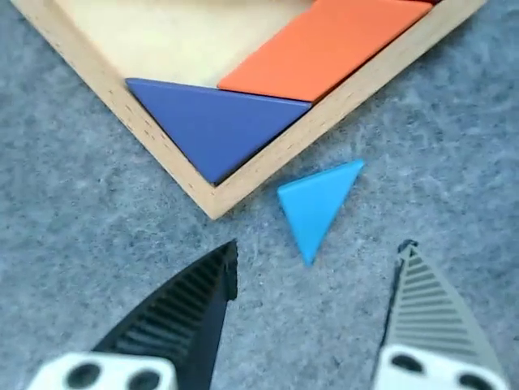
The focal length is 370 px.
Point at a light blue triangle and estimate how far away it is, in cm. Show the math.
Location: (316, 204)
Opposite edges: (284, 185), (336, 213)
Apparent span = sqrt((336 - 284)^2 + (213 - 185)^2) = 59 px
Physical span: about 2.3 cm
Distance = focal length * physical span / apparent span = 370 * 2.3 / 59 = 14.4 cm
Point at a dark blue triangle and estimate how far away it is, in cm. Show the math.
Location: (215, 122)
Opposite edges: (206, 180), (219, 89)
Apparent span = sqrt((219 - 206)^2 + (180 - 89)^2) = 92 px
Physical span: about 3.3 cm
Distance = focal length * physical span / apparent span = 370 * 3.3 / 92 = 13.3 cm
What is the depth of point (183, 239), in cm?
15.6
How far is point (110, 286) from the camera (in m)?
0.165
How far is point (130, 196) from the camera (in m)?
0.152
